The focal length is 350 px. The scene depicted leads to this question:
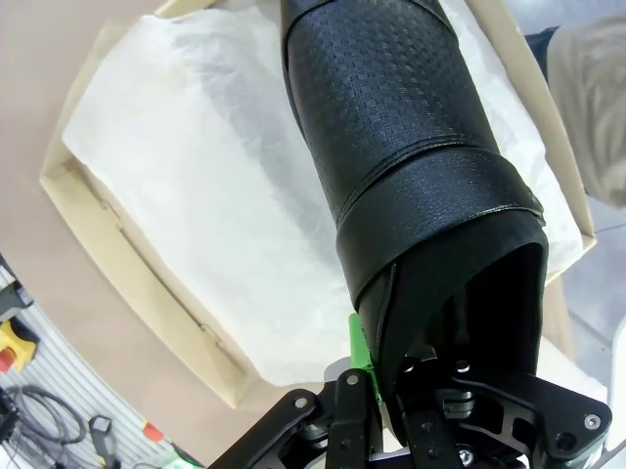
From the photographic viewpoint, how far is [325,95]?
0.111 meters

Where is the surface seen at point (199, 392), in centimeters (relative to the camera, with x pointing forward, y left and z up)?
(42.7, 15.4, -20.2)

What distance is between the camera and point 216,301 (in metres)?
0.325

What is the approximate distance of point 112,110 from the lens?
22.6 cm

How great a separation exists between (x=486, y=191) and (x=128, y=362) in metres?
0.468

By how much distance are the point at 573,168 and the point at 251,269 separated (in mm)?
272

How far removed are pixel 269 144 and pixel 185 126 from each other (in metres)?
0.062

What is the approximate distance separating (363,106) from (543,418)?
0.103 m

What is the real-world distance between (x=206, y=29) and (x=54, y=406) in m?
0.874

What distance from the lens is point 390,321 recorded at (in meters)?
0.095

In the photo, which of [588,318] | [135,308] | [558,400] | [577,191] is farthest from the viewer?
[588,318]

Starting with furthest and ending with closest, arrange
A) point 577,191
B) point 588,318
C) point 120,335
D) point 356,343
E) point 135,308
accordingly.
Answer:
point 588,318, point 120,335, point 135,308, point 577,191, point 356,343

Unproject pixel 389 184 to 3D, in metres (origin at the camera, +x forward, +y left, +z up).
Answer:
(0.096, -0.021, 0.016)

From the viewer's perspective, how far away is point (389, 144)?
3.87 inches

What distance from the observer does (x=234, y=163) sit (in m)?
0.217

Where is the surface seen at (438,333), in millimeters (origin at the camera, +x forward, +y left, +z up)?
(125, -47, -35)

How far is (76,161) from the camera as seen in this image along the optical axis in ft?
0.979

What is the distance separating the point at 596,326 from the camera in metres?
1.455

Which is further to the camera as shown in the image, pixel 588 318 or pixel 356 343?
pixel 588 318

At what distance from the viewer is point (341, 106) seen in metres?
0.107

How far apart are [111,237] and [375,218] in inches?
12.43

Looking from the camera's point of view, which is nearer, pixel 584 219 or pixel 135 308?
pixel 584 219

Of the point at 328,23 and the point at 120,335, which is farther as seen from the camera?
the point at 120,335
